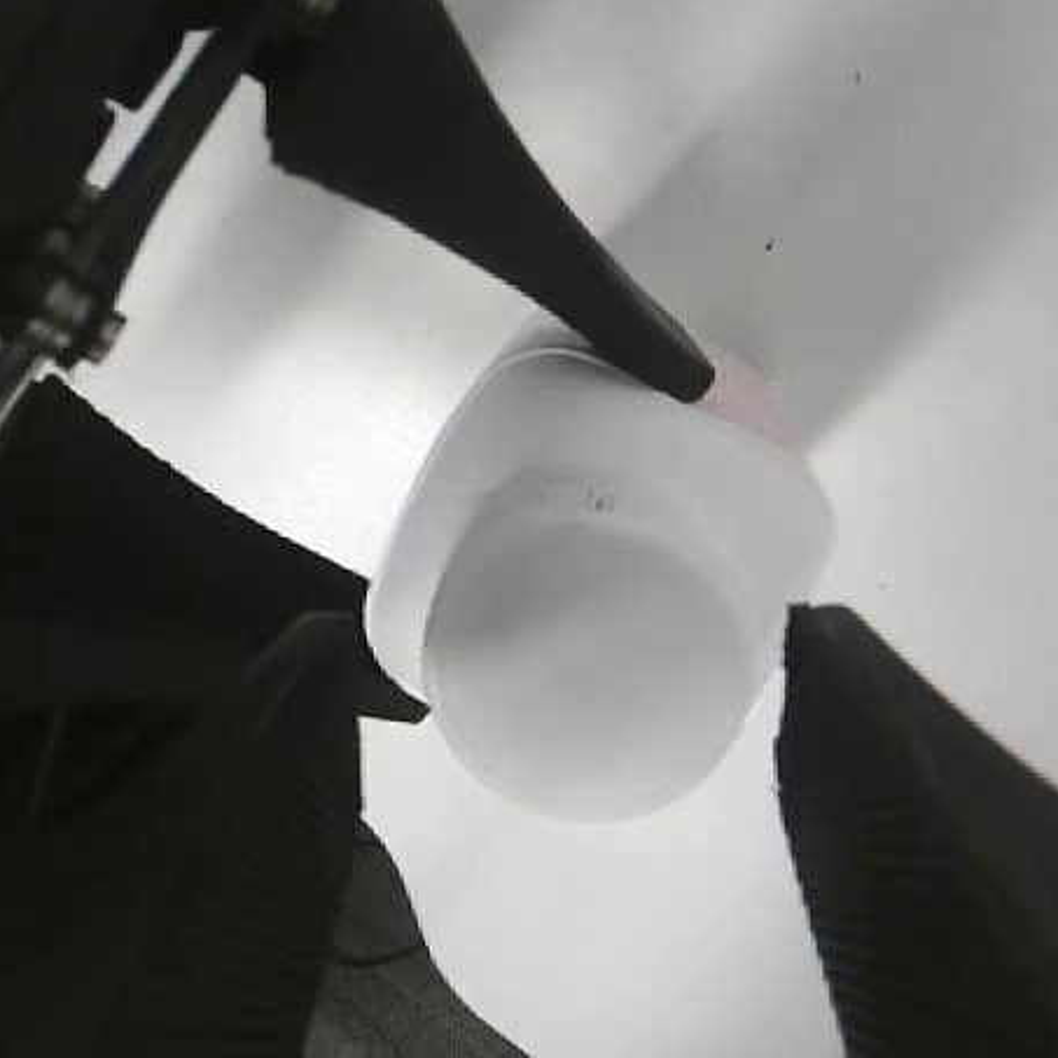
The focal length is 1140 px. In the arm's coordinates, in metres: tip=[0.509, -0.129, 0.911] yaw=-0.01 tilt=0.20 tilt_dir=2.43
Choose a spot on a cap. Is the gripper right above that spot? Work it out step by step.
Cap: at (589, 664)
Where the gripper would land: (583, 651)
Offset right in the image ~ 0.001 m
Offset up in the image ~ -0.001 m
Image right, in the arm's axes = (cos(yaw), sin(yaw)) = (cos(-0.01), sin(-0.01)) = (1.000, -0.010)
Image up, in the arm's axes = (-sin(yaw), cos(yaw)) = (0.010, 1.000)
Move = offset right * image right + offset up * image up = 0.001 * (1.000, -0.010) + (-0.001) * (0.010, 1.000) = (0.001, -0.001) m
Goal = tip + move = (0.509, -0.129) + (0.001, -0.001) = (0.510, -0.130) m
Distance to move = sqrt(0.001**2 + (-0.001)**2) = 0.001 m
Lined up (within 0.02 m)? 0.001 < 0.02, so yes
